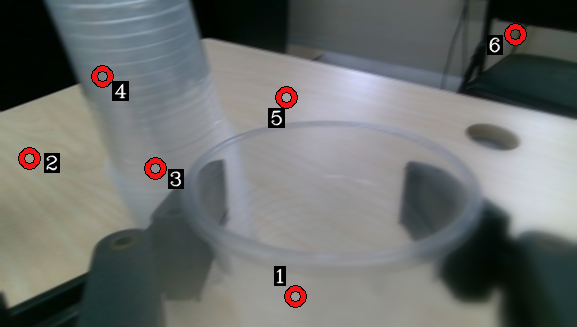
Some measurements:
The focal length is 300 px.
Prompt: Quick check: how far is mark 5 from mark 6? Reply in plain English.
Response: A string stretched from mark 5 to mark 6 would measure 50.2 in.

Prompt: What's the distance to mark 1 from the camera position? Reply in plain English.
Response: Along the camera's viewing axis, mark 1 is 2.5 in out.

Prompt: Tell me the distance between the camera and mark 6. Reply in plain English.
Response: Along the camera's viewing axis, mark 6 is 46.4 in out.

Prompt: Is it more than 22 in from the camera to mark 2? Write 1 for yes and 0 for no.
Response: 0

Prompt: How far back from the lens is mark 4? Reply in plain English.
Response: Measured from the camera, mark 4 is 4.6 in away.

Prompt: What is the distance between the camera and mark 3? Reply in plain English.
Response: By my estimate, mark 3 is 5.3 in from the camera.

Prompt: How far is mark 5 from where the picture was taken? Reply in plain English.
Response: Looking through the camera, mark 5 is about 15.8 in away.

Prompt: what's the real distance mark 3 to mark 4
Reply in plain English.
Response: A straight line from mark 3 to mark 4 would be 1.7 in long.

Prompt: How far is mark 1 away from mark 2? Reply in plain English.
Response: The vector from mark 1 to mark 2 has a length of 15.0 in.

